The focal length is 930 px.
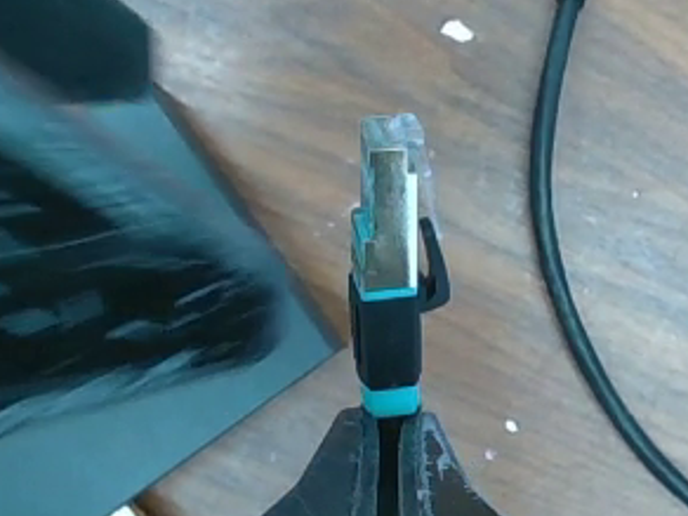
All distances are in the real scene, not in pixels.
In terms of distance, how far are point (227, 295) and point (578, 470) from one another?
0.674ft

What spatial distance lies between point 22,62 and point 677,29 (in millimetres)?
201

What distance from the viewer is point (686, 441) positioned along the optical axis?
0.270 m

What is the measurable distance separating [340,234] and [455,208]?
3.6 centimetres

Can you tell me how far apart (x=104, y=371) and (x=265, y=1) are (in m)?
0.219

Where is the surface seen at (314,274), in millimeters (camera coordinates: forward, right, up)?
(288, -9, -5)

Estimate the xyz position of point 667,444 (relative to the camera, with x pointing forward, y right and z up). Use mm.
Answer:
(271, 98, -56)

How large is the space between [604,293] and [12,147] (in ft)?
0.738

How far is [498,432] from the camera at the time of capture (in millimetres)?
279

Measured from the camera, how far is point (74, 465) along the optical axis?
0.272 meters

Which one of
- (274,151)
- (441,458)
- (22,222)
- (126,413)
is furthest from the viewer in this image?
(274,151)

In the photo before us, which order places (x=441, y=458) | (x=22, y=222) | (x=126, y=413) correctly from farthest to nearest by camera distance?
1. (x=126, y=413)
2. (x=441, y=458)
3. (x=22, y=222)

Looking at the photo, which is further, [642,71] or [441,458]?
[642,71]

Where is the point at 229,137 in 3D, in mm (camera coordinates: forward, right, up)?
(293, -35, 37)

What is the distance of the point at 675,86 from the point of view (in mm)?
274

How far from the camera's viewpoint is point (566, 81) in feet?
0.913

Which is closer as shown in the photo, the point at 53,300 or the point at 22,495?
the point at 53,300

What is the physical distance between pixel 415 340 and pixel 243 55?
0.181m

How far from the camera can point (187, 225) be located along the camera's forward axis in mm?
90

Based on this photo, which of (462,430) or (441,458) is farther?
(462,430)

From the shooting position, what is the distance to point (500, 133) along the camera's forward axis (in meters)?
0.281

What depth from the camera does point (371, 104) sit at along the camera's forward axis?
0.287 meters

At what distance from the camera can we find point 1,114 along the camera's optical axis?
0.076 meters
